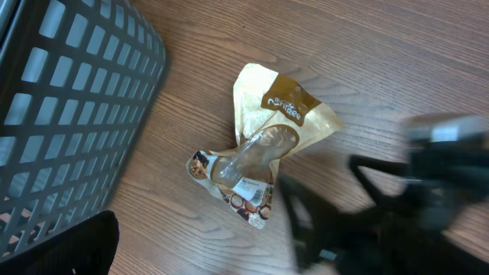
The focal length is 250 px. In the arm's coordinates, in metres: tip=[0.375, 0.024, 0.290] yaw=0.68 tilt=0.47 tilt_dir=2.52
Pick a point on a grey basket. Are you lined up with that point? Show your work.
Grey basket: pixel (85, 60)
Spot straight below the gripper: (269, 161)
Offset right in the picture ≈ -0.170 m
Offset up in the picture ≈ 0.106 m
Picture right, in the arm's axes = (cos(yaw), sin(yaw)) = (cos(0.68), sin(0.68)) = (0.778, 0.629)
Picture up, in the arm's axes = (-sin(yaw), cos(yaw)) = (-0.629, 0.778)
Move = offset right · picture right + offset up · picture up = -0.170 · (0.778, 0.629) + 0.106 · (-0.629, 0.778) = (-0.199, -0.024) m
Target = tip + move = (0.375, 0.024) + (-0.199, -0.024) = (0.176, 0.000) m
Distance to move = √((-0.199)² + (-0.024)²) = 0.200 m
Lined up (within 0.02 m)? 0.200 ≥ 0.02, so no
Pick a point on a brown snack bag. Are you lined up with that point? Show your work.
Brown snack bag: pixel (284, 121)
Spot straight below the gripper: (269, 161)
Offset right in the picture ≈ 0.020 m
Offset up in the picture ≈ 0.055 m
Picture right, in the arm's axes = (cos(yaw), sin(yaw)) = (cos(0.68), sin(0.68)) = (0.778, 0.629)
Picture up, in the arm's axes = (-sin(yaw), cos(yaw)) = (-0.629, 0.778)
Move = offset right · picture right + offset up · picture up = 0.020 · (0.778, 0.629) + 0.055 · (-0.629, 0.778) = (-0.019, 0.055) m
Target = tip + move = (0.375, 0.024) + (-0.019, 0.055) = (0.356, 0.079) m
Distance to move = √((-0.019)² + 0.055²) = 0.058 m
Lined up (within 0.02 m)? 0.058 ≥ 0.02, so no
